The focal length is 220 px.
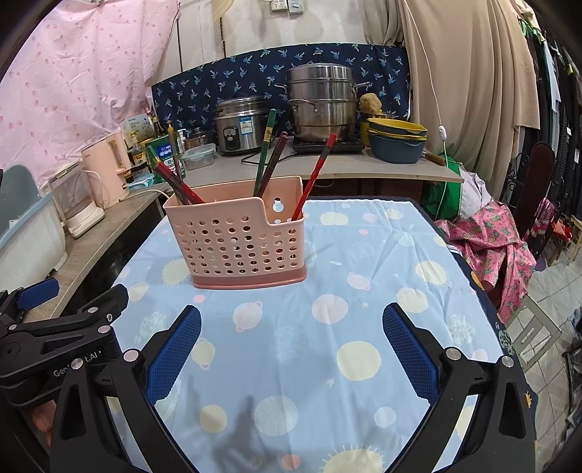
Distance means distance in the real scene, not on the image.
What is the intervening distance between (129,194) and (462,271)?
39.39 inches

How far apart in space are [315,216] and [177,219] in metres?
0.30

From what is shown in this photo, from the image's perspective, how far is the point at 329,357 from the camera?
9.36 inches

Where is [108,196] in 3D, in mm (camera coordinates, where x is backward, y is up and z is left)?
(-573, 167, 634)

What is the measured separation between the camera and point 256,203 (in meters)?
0.26

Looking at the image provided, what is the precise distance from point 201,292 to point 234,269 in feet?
0.24

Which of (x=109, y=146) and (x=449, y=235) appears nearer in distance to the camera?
(x=109, y=146)

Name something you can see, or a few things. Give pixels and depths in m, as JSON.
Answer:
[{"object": "pink perforated utensil holder", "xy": [236, 240], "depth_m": 0.287}]

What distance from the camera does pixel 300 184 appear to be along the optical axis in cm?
29.9

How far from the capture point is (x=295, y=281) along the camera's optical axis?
13.26 inches

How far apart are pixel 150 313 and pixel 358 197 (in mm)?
538

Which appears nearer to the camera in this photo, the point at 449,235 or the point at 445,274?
the point at 445,274

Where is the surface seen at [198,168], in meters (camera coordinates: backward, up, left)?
(-0.841, 0.316, 0.391)

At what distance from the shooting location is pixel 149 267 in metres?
0.38

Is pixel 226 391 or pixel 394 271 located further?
pixel 394 271

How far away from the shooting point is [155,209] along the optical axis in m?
0.70

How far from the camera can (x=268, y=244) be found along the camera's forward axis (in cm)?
29.8

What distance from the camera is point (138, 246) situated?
2.257 feet
